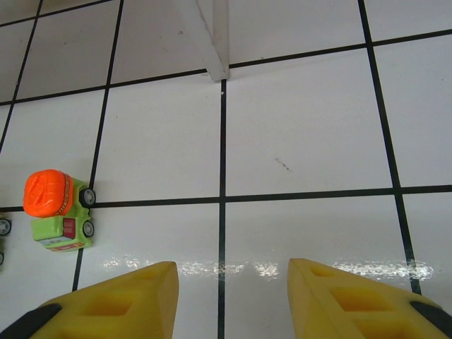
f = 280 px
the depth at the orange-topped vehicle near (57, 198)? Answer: 16.8 centimetres.
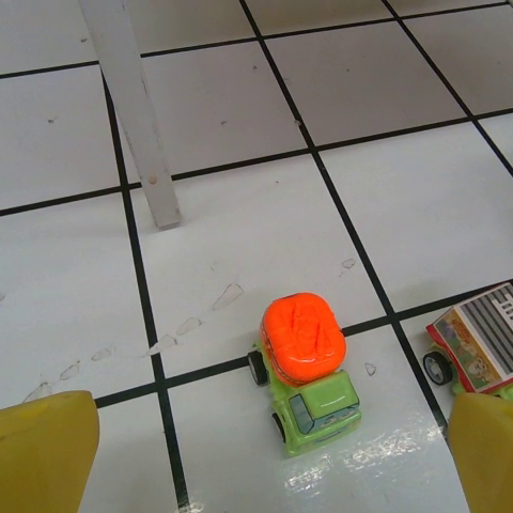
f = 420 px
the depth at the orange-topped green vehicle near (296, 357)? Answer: 13.7 centimetres.
